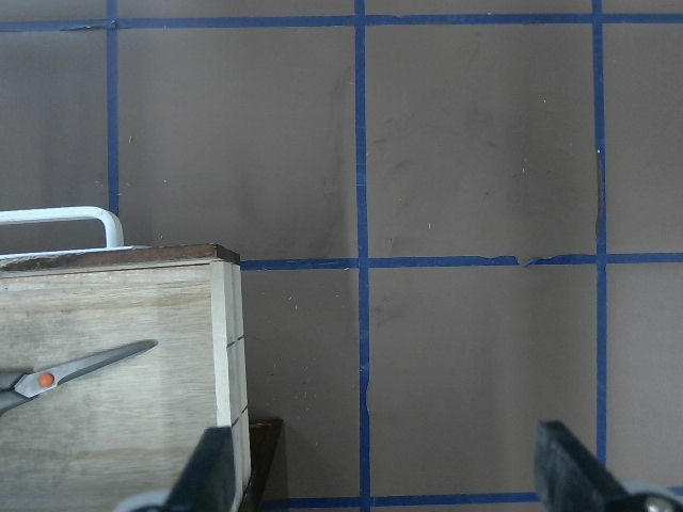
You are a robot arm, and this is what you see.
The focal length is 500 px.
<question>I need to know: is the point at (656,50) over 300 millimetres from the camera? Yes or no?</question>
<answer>yes</answer>
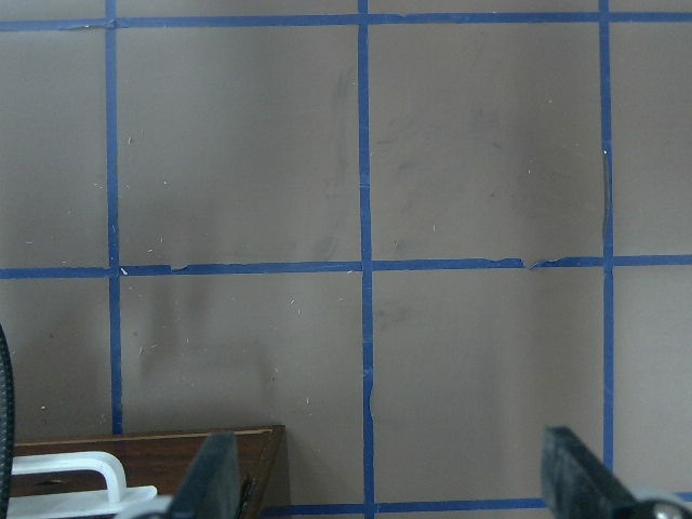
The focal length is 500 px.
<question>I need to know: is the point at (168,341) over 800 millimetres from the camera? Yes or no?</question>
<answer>no</answer>
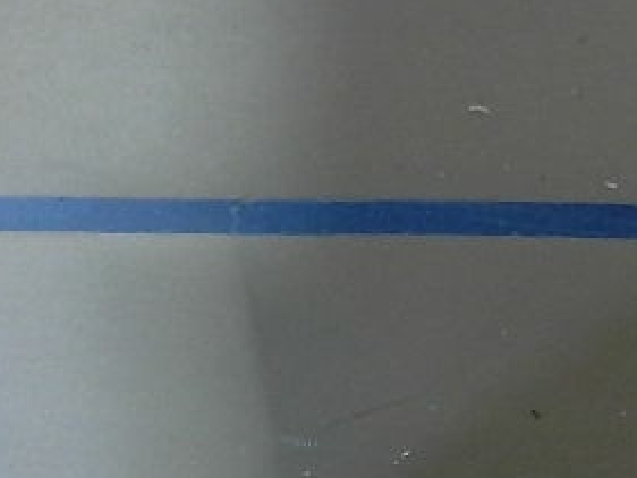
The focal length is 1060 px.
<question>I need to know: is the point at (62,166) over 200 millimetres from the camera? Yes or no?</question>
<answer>yes</answer>
